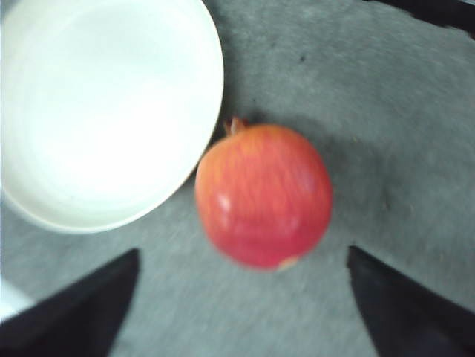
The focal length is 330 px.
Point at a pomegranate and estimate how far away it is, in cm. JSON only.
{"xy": [263, 186], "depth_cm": 15.7}
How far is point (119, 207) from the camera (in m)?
0.24
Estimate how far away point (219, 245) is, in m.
0.17
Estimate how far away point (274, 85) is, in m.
0.23
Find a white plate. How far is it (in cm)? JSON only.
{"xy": [113, 82], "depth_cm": 26.2}
